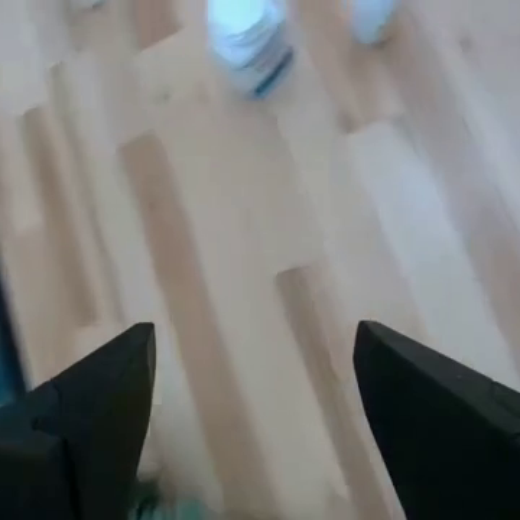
> how much further does the gripper need to advance to be level with the white bottle at <252, 45>
Use centimeters.
24.4 cm
